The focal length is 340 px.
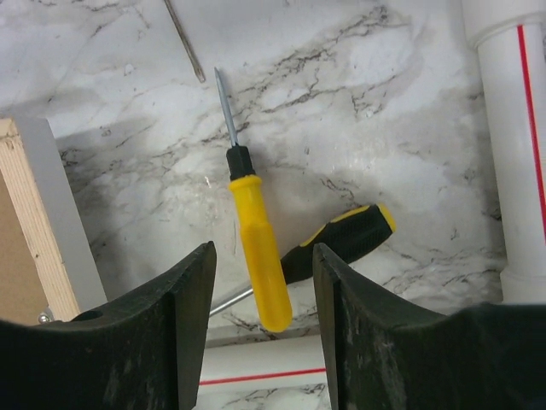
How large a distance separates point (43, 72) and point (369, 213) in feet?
0.706

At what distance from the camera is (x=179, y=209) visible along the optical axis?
0.674ft

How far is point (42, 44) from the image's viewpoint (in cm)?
20.4

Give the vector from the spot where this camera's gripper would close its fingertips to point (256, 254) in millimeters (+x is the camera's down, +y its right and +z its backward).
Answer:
(5, -4, -24)

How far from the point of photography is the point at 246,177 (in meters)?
0.177

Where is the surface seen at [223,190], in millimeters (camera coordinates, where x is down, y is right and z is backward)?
(-10, -31, -201)

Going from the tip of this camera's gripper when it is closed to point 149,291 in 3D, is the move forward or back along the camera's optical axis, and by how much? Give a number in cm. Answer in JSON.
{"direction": "back", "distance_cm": 5.6}

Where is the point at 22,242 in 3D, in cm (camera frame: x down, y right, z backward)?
(1.8, -12.8, -16.7)

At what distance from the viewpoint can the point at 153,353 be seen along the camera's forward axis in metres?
0.075

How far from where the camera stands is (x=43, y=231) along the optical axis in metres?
0.154

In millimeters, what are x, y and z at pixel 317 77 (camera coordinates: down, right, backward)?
(-73, 24, -188)

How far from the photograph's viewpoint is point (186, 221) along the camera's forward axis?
0.675ft

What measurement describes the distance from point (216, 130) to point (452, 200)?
141 mm

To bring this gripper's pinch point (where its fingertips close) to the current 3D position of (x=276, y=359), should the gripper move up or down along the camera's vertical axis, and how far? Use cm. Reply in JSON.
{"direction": "down", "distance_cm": 6.4}

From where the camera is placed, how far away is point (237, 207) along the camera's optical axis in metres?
0.179

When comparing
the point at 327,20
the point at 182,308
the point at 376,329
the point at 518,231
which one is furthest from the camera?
the point at 327,20

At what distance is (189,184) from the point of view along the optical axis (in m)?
0.203

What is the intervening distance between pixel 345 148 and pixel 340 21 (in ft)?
0.228

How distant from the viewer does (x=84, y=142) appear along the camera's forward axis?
8.19 inches

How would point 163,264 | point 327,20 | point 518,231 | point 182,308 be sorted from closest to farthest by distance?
point 182,308 → point 518,231 → point 327,20 → point 163,264

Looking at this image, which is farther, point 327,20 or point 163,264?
point 163,264

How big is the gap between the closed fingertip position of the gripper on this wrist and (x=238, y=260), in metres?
0.060

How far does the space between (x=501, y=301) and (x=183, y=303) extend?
18.3cm

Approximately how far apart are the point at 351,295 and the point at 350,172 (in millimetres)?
116

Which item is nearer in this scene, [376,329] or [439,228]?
[376,329]

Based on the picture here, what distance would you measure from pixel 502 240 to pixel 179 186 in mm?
190

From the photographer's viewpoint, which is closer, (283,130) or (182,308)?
(182,308)
